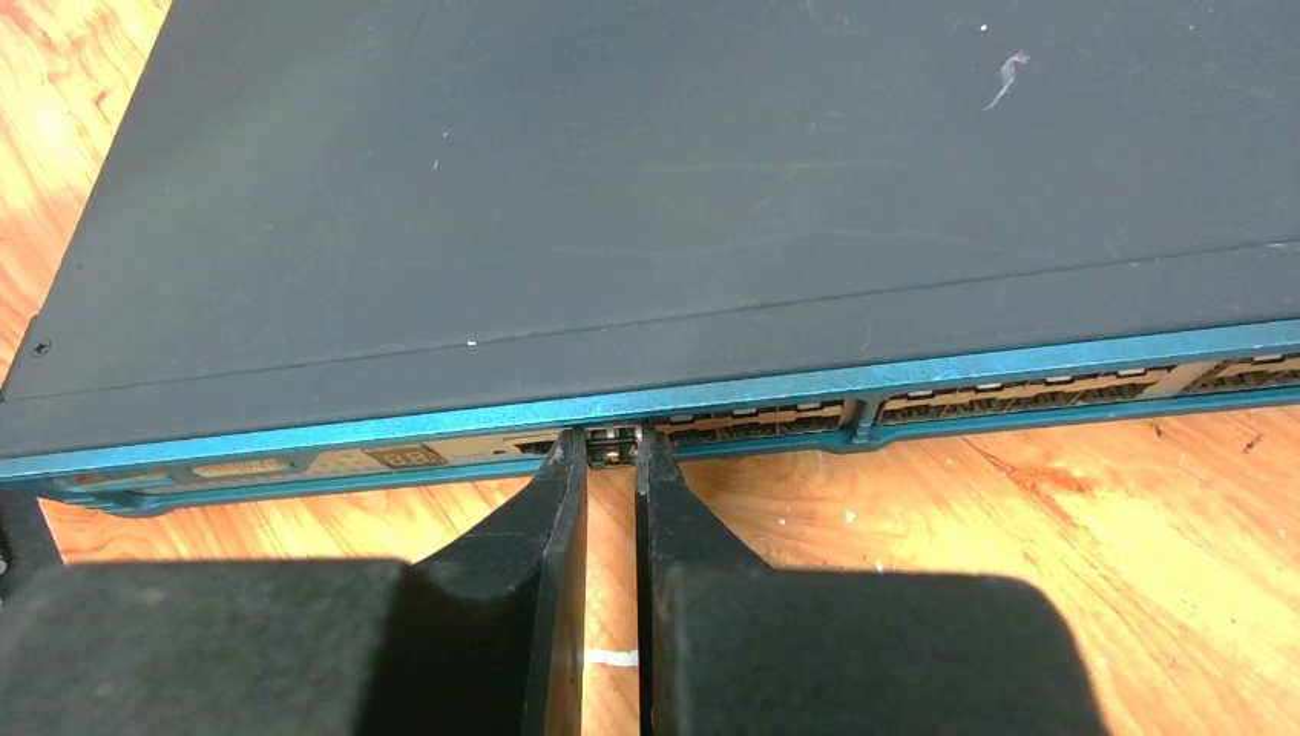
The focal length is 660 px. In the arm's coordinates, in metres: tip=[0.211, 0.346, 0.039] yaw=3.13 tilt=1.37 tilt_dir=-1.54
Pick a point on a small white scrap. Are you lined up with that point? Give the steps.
Small white scrap: pixel (1017, 57)
Where the gripper would land, going straight down: (617, 450)
Offset right in the image ~ 0.099 m
Offset up in the image ~ 0.084 m
Image right, in the arm's axes = (cos(yaw), sin(yaw)) = (cos(3.13), sin(3.13)) = (-1.000, 0.012)
Image up, in the arm's axes = (-sin(yaw), cos(yaw)) = (-0.012, -1.000)
Move = offset right * image right + offset up * image up = 0.099 * (-1.000, 0.012) + 0.084 * (-0.012, -1.000) = (-0.100, -0.083) m
Goal = tip + move = (0.211, 0.346) + (-0.100, -0.083) = (0.111, 0.263) m
Distance to move = sqrt((-0.100)**2 + (-0.083)**2) = 0.130 m
Lined up (within 0.02 m)? 0.130 >= 0.02, so no
